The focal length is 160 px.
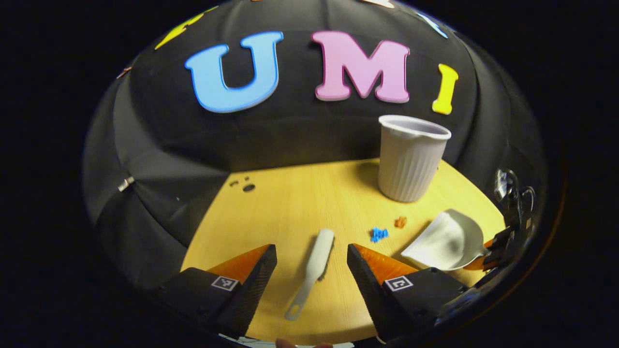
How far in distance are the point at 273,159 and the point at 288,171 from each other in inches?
3.61

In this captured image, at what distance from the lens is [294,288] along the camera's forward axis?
25.6 cm

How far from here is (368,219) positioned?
0.399 m

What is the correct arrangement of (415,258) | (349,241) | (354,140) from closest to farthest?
(415,258) < (349,241) < (354,140)

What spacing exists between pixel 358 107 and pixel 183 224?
2.773ft

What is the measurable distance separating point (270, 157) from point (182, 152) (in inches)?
14.61

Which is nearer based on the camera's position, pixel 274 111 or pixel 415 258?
pixel 415 258

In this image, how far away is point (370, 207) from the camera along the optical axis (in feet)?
1.432

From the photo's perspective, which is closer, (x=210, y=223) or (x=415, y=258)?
(x=415, y=258)

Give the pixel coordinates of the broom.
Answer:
(312, 268)

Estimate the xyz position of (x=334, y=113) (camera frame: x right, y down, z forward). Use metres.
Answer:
(0.083, -0.233, 0.451)

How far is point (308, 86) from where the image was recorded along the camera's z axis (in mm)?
378

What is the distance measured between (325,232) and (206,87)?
1.807 feet

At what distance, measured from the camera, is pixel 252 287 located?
0.220 ft

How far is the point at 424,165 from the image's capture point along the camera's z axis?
30.7 cm

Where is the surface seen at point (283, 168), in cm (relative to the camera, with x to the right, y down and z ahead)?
(-10.9, -4.3, 64.9)

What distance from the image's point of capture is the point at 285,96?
15.65 inches

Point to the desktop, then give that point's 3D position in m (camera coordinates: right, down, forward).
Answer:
[290,203], at (-0.059, 0.097, 0.487)

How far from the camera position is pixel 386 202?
0.440m
